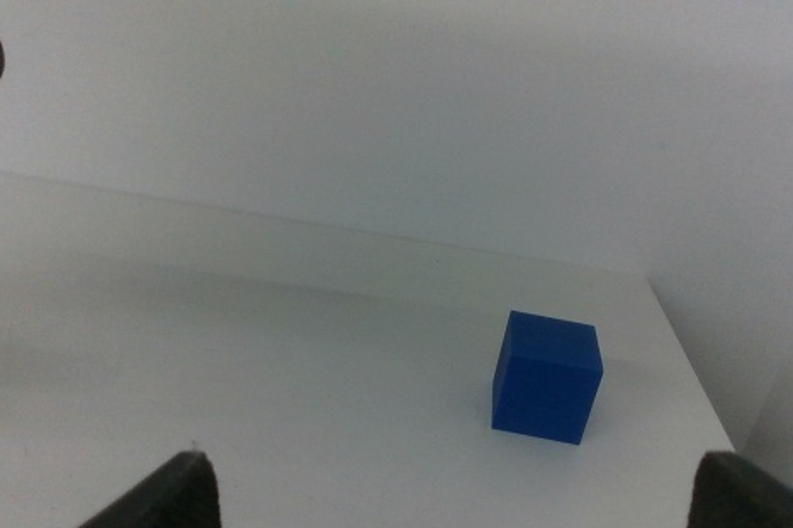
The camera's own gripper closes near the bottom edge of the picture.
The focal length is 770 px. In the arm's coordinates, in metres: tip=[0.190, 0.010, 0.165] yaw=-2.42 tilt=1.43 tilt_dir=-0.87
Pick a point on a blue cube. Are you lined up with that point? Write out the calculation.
Blue cube: at (545, 377)
Where the gripper would land, going straight down: below the image
Error right in the image ≈ 0.084 m
Error up in the image ≈ 0.243 m
Image right, in the arm's axes = (cos(yaw), sin(yaw)) = (cos(-2.42), sin(-2.42)) = (-0.751, -0.661)
Image up, in the arm's axes = (-sin(yaw), cos(yaw)) = (0.661, -0.751)
Move = error right × image right + error up × image up = 0.084 × (-0.751, -0.661) + 0.243 × (0.661, -0.751) = (0.098, -0.238) m
Target = tip + move = (0.190, 0.010) + (0.098, -0.238) = (0.288, -0.228) m
Length of the move = √(0.098² + (-0.238)²) = 0.257 m
Lined up (within 0.02 m)? 0.257 ≥ 0.02, so no
